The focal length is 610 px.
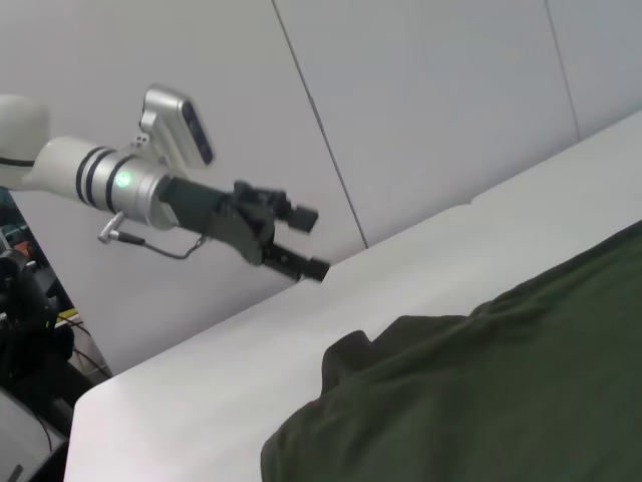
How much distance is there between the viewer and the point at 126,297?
808mm

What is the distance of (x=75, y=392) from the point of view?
1896mm

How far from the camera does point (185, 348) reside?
2.525 feet

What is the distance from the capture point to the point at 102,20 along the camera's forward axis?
0.710 metres

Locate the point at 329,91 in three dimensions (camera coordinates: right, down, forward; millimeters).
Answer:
(3, -202, 814)

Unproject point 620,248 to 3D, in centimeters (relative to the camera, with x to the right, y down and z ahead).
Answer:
(27.4, 0.5, 57.4)

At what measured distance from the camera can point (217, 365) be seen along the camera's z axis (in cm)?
68.7

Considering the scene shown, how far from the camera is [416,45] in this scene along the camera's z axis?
0.832 meters

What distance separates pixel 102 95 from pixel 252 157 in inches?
7.64

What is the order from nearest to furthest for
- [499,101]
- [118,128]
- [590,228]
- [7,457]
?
1. [590,228]
2. [118,128]
3. [499,101]
4. [7,457]

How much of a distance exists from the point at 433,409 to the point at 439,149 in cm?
50.9

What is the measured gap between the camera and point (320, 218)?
855mm

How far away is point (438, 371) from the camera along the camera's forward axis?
19.44 inches

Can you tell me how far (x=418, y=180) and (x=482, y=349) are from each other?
427 mm

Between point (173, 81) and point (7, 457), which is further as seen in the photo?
point (7, 457)

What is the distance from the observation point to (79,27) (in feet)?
2.312

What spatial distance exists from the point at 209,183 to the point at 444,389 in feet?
1.480

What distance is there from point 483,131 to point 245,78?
1.167 feet

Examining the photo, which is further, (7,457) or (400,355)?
(7,457)

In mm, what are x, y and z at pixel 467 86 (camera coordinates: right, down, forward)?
(200, -222, 869)

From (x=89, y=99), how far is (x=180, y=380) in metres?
0.346

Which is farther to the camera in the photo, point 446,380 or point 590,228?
point 590,228

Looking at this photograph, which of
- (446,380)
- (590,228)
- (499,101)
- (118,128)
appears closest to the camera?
(446,380)
